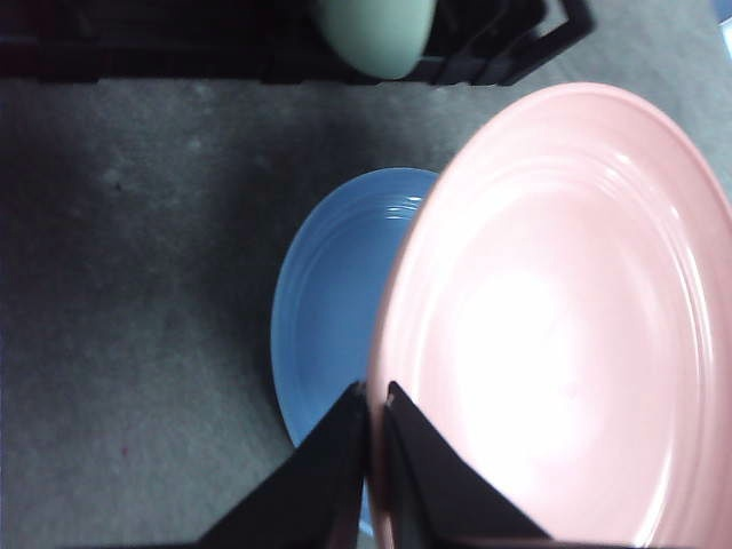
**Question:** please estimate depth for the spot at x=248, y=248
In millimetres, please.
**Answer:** I'd say 258 mm.

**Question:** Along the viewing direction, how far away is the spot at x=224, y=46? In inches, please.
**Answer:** Roughly 9.9 in.

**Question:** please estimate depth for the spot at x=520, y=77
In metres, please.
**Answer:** The depth is 0.403 m.

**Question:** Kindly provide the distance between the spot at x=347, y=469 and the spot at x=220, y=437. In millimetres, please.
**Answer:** approx 161 mm

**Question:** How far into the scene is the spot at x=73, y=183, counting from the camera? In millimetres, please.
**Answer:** Its depth is about 220 mm.

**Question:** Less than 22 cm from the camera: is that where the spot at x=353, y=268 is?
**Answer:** No

